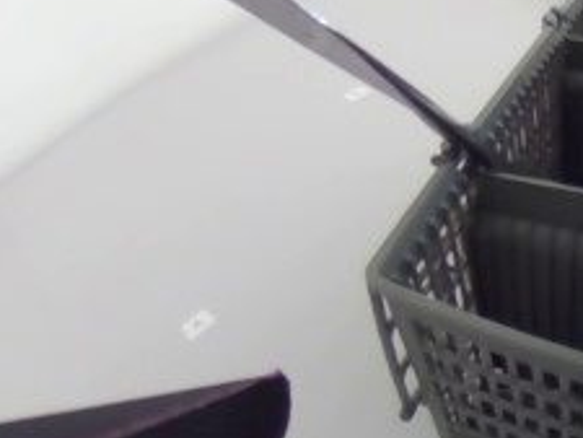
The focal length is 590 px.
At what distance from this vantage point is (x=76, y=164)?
543 millimetres

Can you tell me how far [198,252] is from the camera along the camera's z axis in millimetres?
374

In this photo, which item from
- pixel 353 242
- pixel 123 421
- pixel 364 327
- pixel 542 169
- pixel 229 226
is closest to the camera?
pixel 123 421

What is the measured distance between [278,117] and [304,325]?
0.719 ft

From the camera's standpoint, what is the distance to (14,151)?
0.594 m

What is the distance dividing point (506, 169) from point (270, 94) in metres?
0.353

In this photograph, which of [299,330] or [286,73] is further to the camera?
[286,73]

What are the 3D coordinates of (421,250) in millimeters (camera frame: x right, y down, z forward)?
(34, 8, 151)

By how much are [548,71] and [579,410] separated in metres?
0.137

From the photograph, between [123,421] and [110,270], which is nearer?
[123,421]

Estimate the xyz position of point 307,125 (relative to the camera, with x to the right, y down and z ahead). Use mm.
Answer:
(10, -71, 447)

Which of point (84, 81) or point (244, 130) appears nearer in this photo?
point (244, 130)

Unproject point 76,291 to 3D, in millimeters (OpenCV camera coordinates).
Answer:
(-153, 47, 391)

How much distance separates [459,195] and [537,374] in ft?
0.205

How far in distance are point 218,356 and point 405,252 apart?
0.600 feet

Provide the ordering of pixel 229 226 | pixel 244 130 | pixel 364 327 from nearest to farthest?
pixel 364 327, pixel 229 226, pixel 244 130

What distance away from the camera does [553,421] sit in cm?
13.0

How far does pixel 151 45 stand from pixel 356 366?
0.492 meters

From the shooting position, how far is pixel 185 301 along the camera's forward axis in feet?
1.128

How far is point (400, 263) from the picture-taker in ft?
0.473

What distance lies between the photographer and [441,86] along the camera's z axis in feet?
1.423

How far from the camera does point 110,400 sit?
307 mm

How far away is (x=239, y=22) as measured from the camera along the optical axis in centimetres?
68.2
